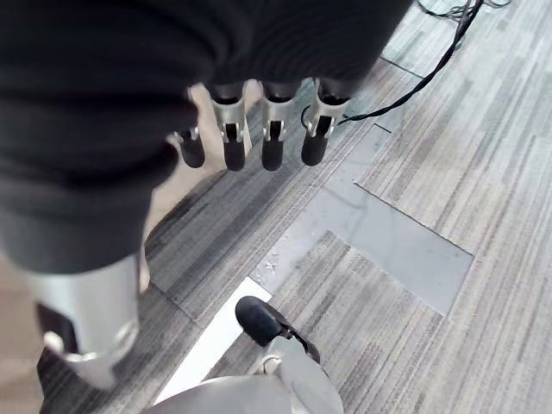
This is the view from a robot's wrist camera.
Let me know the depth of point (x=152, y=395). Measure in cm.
The camera is separated from point (x=152, y=395) by 50.7 centimetres.
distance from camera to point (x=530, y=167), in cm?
Looking through the camera, point (x=530, y=167) is about 70.5 centimetres away.
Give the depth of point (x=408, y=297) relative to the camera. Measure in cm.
The distance from the camera to point (x=408, y=297) comes out to 57.2 centimetres.
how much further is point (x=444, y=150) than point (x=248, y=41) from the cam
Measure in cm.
From the camera, point (x=444, y=150) is more distant than point (x=248, y=41) by 66.1 centimetres.
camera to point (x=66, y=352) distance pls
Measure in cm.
The camera sees point (x=66, y=352) at a depth of 7.9 centimetres.
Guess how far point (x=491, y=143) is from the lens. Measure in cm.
As far as I can tell, point (x=491, y=143) is 73.4 centimetres from the camera.
